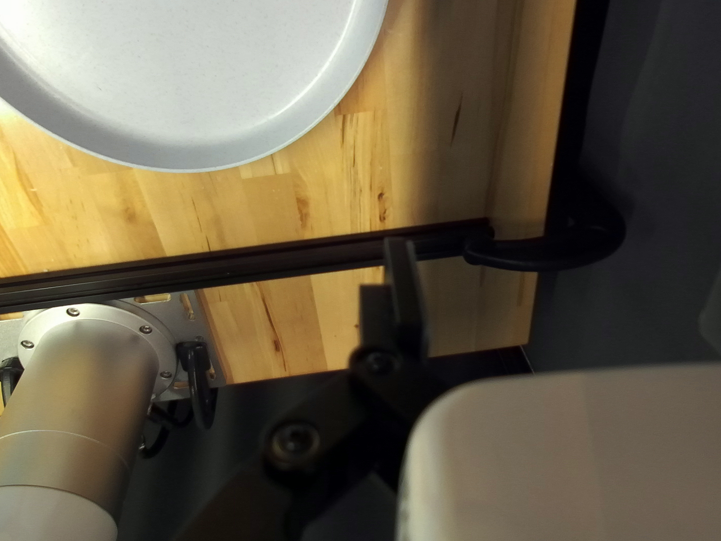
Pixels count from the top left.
Query: Can you tell how far pixel x=170, y=314 is from the camera? Round it.
Result: approx. 44 cm
Query: What distance separates pixel x=173, y=393 from the camera? Round it.
Result: approx. 48 cm
Query: What's the depth to pixel x=715, y=209? Round it.
Result: approx. 35 cm
Query: Compute the depth of pixel x=282, y=38 in camera coordinates. Round it.
Result: approx. 31 cm
Query: Can you tell how far pixel x=35, y=323 is from the camera? Round it.
Result: approx. 42 cm
